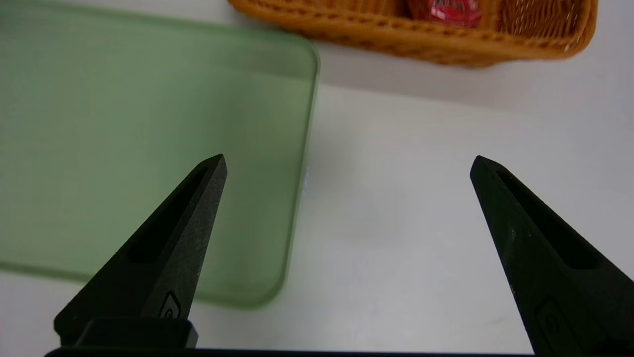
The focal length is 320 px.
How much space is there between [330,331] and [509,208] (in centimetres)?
23.8

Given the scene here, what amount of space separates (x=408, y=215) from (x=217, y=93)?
22.4 centimetres

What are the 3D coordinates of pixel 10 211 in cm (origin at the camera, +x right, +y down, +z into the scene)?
(-29.3, 3.0, 30.2)

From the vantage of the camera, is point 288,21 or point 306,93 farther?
point 306,93

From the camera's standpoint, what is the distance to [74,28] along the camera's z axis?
1.094 ft

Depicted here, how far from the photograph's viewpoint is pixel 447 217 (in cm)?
30.7

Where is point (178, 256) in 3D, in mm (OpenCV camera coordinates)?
(-34, 18, 78)

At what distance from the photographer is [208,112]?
1.054ft

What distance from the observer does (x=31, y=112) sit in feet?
1.044

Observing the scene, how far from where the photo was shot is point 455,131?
0.322 meters

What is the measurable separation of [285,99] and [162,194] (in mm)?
152

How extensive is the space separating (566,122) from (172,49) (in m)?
0.412

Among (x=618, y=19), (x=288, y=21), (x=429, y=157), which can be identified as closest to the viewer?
(x=288, y=21)

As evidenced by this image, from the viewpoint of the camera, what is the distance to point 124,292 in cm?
6.4

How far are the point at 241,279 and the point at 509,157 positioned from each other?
28.5 cm

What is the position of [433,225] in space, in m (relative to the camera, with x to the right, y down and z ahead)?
(0.108, 0.043, 0.306)

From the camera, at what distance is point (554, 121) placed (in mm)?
326

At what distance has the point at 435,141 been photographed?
32.0 centimetres

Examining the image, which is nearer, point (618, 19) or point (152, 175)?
point (152, 175)

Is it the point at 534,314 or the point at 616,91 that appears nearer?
the point at 534,314

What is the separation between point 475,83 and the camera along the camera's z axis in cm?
33.2

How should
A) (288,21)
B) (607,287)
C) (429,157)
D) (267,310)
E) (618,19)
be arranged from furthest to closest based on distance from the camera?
1. (618,19)
2. (429,157)
3. (267,310)
4. (288,21)
5. (607,287)

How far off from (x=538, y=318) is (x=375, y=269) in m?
0.225
